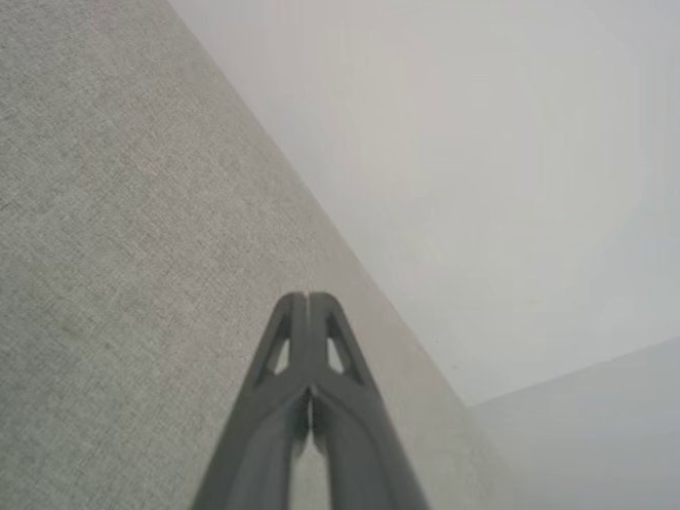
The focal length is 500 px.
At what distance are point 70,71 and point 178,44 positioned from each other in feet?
0.423

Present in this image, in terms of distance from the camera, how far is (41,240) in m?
0.178

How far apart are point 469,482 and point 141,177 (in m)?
0.348

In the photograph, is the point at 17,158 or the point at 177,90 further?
the point at 177,90

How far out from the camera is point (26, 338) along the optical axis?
0.527 feet

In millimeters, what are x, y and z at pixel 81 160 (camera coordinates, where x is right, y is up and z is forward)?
(-113, 41, 209)

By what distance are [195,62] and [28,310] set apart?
0.243 meters

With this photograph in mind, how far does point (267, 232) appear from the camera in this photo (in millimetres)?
318

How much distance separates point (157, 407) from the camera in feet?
0.633

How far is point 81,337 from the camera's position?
0.582ft

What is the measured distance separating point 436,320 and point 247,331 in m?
0.574

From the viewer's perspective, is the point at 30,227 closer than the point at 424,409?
Yes

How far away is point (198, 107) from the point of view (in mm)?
318

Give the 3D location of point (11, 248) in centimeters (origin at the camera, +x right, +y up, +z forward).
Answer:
(-11.5, 0.2, 16.8)

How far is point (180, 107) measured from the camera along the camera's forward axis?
29.8cm

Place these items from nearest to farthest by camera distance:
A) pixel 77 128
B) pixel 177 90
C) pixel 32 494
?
pixel 32 494 → pixel 77 128 → pixel 177 90

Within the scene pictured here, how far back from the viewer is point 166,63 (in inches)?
12.17

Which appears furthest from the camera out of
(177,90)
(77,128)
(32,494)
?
(177,90)

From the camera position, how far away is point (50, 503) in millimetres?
150

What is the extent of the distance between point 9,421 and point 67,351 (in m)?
0.029

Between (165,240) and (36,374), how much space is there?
0.291ft

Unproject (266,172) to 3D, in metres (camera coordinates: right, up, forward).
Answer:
(-0.055, 0.060, 0.361)

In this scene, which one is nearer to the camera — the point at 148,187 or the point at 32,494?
the point at 32,494
